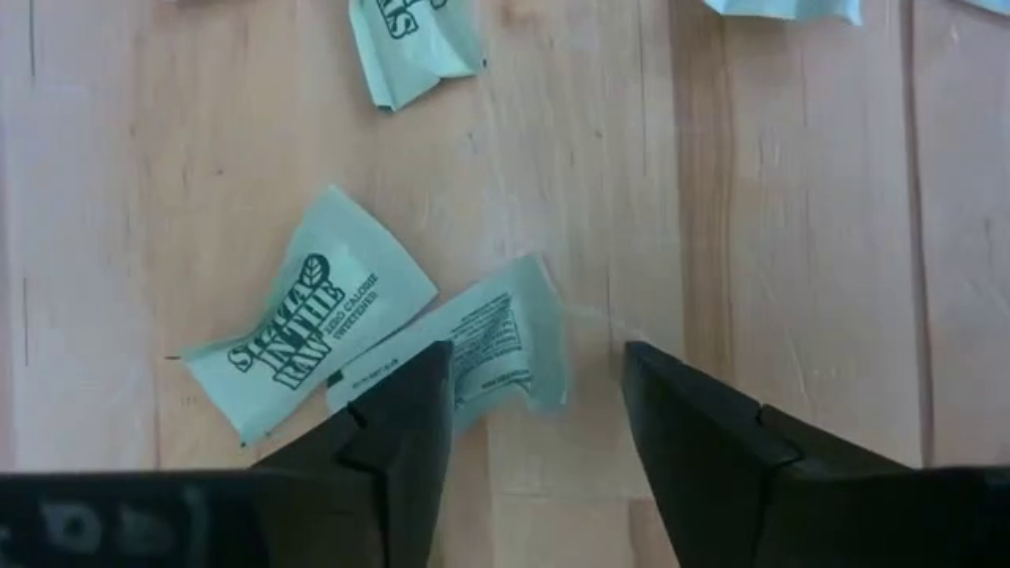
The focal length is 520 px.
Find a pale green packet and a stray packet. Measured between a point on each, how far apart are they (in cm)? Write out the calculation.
Pale green packet: pixel (415, 33), depth ≈ 11.3 cm
Stray packet: pixel (352, 289), depth ≈ 11.9 cm
Offset in the image plane ≈ 5.9 cm
Depth offset = 11.9 - 11.3 = 0.6 cm
Straight-line distance = √(offset in the image plane² + depth offset²) = √(5.9² + 0.6²) = 5.9 cm
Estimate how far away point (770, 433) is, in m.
0.067
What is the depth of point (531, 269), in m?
0.112
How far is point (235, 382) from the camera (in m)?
0.123
